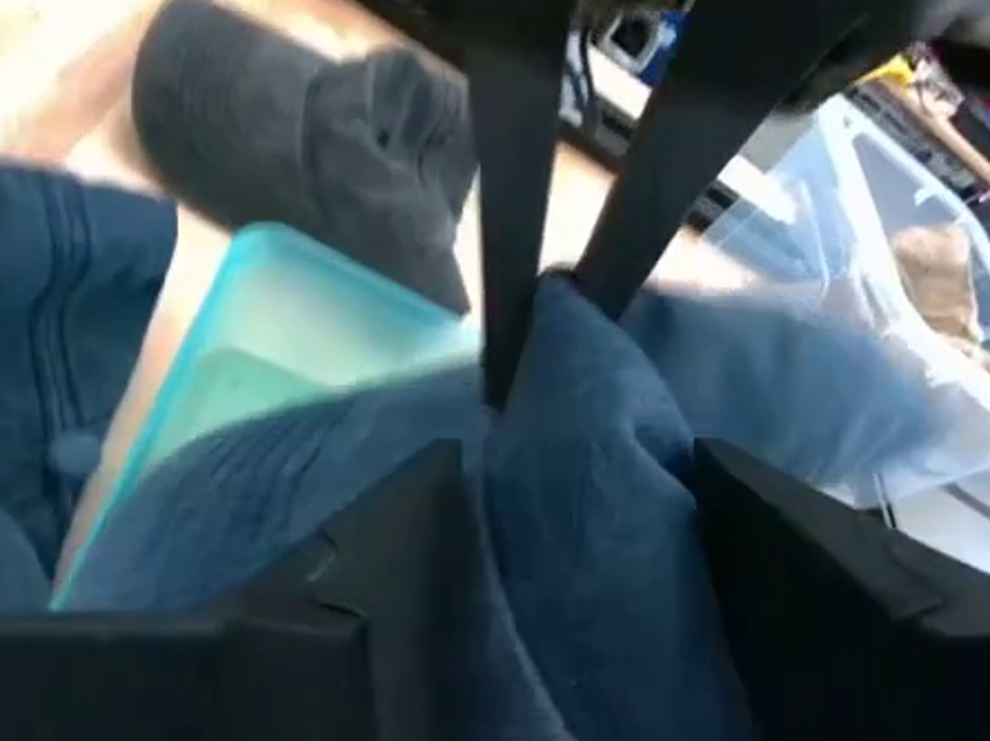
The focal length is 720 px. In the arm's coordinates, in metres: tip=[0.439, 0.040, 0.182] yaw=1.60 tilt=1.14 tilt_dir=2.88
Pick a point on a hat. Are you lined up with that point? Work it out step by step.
Hat: pixel (292, 139)
Spot straight below the gripper: (572, 469)
Error right in the picture ~ -0.039 m
Error up in the picture ~ 0.234 m
Picture right, in the arm's axes = (cos(yaw), sin(yaw)) = (cos(1.60), sin(1.60)) = (-0.029, 1.000)
Picture up, in the arm's axes = (-sin(yaw), cos(yaw)) = (-1.000, -0.029)
Move = error right * picture right + error up * picture up = -0.039 * (-0.029, 1.000) + 0.234 * (-1.000, -0.029) = (-0.233, -0.046) m
Goal = tip + move = (0.439, 0.040) + (-0.233, -0.046) = (0.206, -0.006) m
Distance to move = sqrt((-0.233)**2 + (-0.046)**2) = 0.237 m
Lined up (within 0.02 m)? 0.237 >= 0.02, so no
